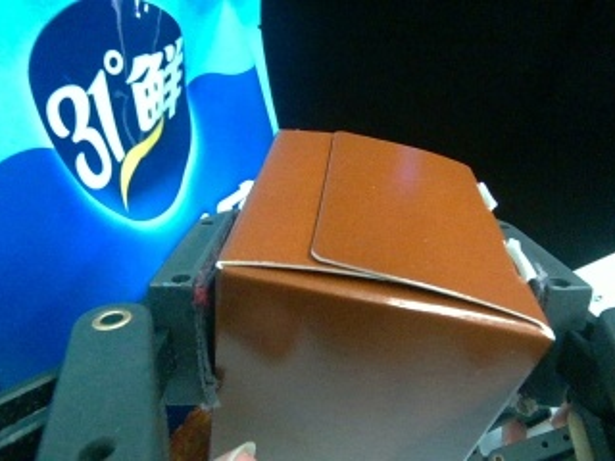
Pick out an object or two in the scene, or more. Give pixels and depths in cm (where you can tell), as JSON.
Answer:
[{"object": "brown carton", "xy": [404, 202]}, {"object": "blue snack packet", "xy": [20, 193], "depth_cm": 8.7}]

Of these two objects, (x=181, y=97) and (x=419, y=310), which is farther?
(x=181, y=97)

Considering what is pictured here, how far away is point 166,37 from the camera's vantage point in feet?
0.428

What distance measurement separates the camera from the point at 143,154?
0.416ft

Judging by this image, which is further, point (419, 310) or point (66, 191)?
point (66, 191)

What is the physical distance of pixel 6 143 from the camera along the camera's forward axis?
85 mm

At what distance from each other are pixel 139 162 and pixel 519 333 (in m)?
0.109

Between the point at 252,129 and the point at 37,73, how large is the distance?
9.0 cm

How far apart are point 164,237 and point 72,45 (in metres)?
0.058

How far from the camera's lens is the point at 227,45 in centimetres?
15.9

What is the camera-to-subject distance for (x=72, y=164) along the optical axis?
0.332 ft

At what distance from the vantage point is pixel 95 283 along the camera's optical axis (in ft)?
0.345

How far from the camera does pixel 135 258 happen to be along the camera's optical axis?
0.120 metres

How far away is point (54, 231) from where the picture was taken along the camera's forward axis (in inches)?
3.72

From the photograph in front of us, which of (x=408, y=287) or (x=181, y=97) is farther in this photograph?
(x=181, y=97)

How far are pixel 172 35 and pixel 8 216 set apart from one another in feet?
0.257

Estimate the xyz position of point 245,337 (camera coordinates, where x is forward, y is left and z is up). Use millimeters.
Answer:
(70, 10, -18)

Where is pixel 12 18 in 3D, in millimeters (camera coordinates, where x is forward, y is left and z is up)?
(88, 62, 45)
